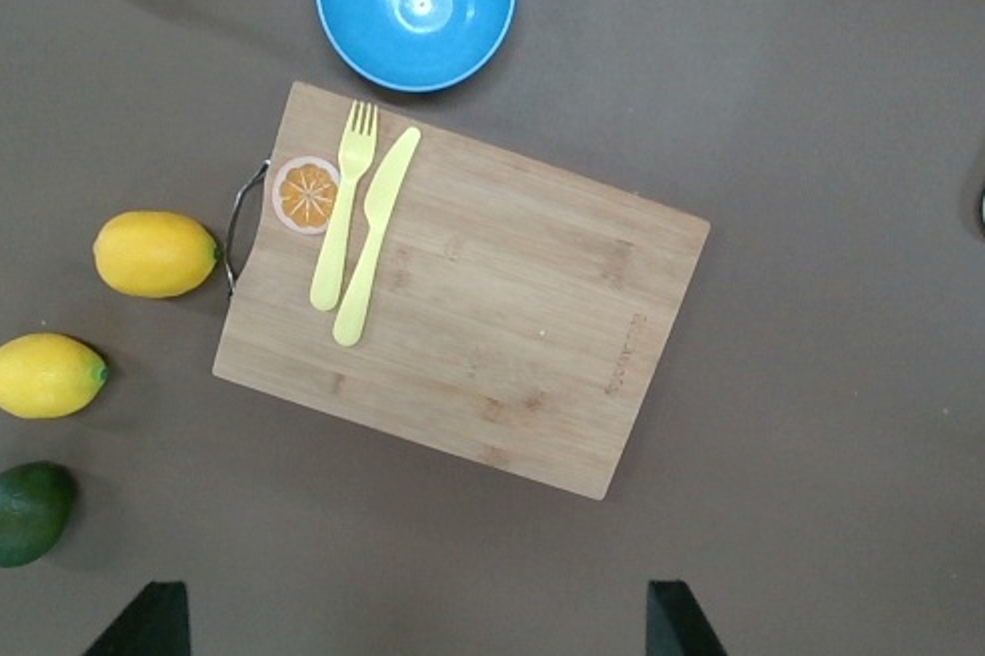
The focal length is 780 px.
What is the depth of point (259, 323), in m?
0.603
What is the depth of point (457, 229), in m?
0.587
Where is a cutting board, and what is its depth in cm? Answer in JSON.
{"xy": [503, 317], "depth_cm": 59.9}
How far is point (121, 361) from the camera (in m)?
0.622
